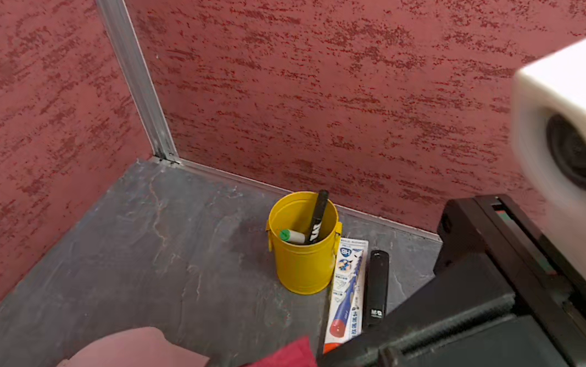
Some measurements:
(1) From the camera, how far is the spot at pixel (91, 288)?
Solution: That's 60.2 cm.
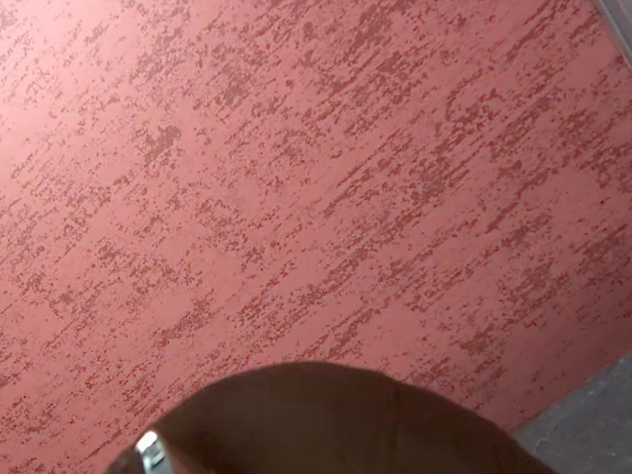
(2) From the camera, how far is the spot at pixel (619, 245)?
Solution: That's 59.5 cm.
